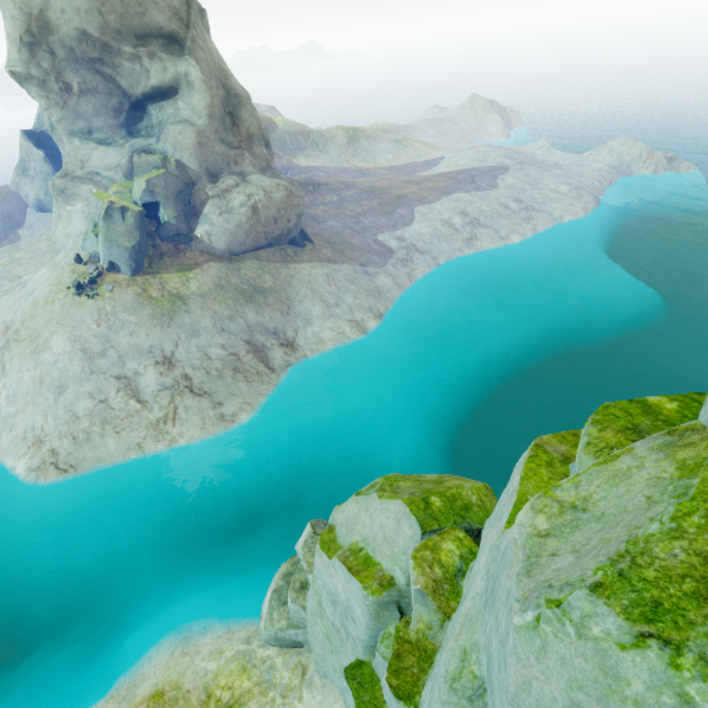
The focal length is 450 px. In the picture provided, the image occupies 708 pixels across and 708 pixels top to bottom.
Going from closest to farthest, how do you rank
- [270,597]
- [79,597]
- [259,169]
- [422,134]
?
1. [270,597]
2. [79,597]
3. [259,169]
4. [422,134]

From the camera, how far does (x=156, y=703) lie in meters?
13.8

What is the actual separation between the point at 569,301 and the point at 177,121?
33.0 metres

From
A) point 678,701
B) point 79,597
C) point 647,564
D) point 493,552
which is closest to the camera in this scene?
point 678,701

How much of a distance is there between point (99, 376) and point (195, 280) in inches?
329

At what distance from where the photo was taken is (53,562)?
812 inches

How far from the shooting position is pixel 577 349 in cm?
3604

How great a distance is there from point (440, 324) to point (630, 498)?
105 ft

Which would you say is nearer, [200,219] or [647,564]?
[647,564]

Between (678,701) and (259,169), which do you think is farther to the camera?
(259,169)

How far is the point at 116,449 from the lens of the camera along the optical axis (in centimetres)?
2321

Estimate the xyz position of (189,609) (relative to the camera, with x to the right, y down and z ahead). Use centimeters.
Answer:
(-644, 1001, 1688)

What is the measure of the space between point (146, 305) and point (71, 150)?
14415 mm

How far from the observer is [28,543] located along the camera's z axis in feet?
68.6

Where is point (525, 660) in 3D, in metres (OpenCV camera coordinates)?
(0.96, 1.74, 2.55)

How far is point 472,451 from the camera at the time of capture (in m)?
29.9

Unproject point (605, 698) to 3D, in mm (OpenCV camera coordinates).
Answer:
(1222, 1683, 2204)

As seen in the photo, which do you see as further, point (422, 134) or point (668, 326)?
point (422, 134)

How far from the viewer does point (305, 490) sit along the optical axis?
24795 mm

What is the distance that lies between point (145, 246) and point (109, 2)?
54.0 feet

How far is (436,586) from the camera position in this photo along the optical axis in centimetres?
621

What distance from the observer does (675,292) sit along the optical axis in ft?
171

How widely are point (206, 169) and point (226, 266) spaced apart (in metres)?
7.66
